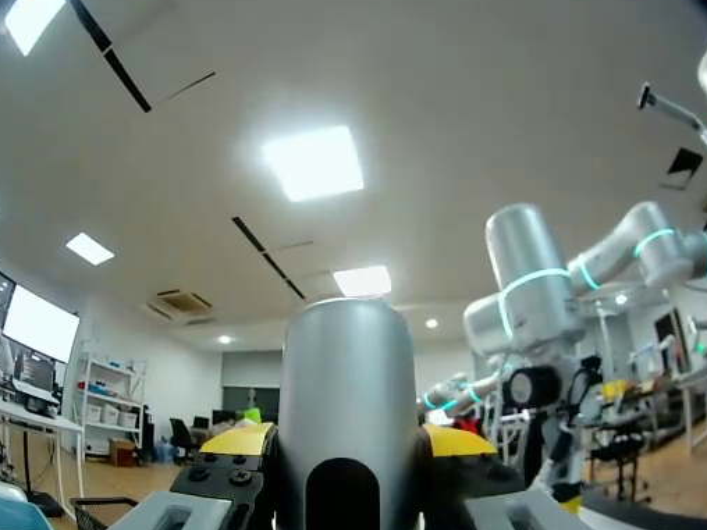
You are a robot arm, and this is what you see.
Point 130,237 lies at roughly 248cm from the camera.
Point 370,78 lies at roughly 151cm from the camera.
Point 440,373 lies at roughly 464cm from the camera.
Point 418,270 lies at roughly 336cm from the camera.
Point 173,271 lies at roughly 312cm from the camera.
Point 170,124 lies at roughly 156cm from the camera.
